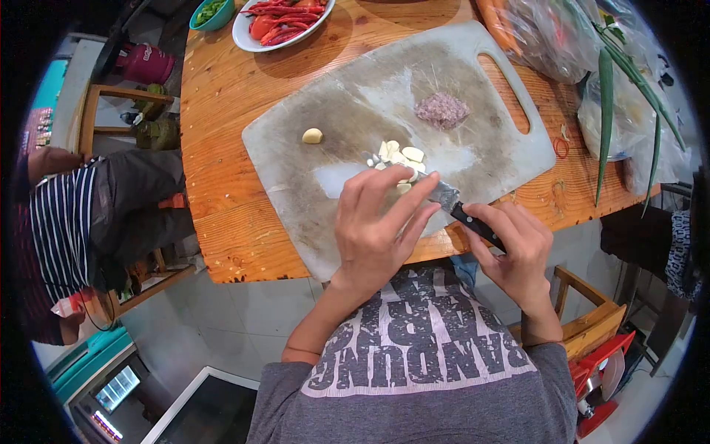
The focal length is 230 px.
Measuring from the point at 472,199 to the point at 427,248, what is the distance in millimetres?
87

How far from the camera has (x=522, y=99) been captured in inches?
8.60

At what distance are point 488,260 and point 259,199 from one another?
0.303 meters

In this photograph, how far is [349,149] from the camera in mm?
266

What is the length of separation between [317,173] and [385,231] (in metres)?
0.134

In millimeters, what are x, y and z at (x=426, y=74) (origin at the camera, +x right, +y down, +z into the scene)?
(84, -186, 233)

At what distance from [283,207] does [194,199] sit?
187 millimetres

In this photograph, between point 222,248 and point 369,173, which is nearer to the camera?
point 369,173

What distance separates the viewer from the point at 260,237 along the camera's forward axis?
31.4 cm

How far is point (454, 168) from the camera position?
255 millimetres

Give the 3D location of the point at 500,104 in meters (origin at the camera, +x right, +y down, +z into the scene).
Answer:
(0.184, -0.156, 0.226)

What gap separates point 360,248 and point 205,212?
29.0 centimetres

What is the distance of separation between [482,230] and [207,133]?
0.414 metres

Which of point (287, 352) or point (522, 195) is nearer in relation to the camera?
point (522, 195)

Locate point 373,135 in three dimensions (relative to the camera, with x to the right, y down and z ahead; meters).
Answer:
(0.016, -0.105, 0.259)

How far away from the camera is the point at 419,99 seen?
0.241 meters

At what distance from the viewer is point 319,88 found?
9.89 inches

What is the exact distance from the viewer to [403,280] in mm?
334

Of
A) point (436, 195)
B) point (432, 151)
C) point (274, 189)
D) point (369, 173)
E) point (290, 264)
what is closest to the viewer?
point (369, 173)

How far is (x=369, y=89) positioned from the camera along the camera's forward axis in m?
0.245

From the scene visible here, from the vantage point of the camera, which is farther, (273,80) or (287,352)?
(287,352)

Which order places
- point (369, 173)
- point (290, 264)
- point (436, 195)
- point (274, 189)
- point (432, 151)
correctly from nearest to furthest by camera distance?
point (369, 173)
point (436, 195)
point (432, 151)
point (274, 189)
point (290, 264)

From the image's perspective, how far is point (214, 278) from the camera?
0.341 metres
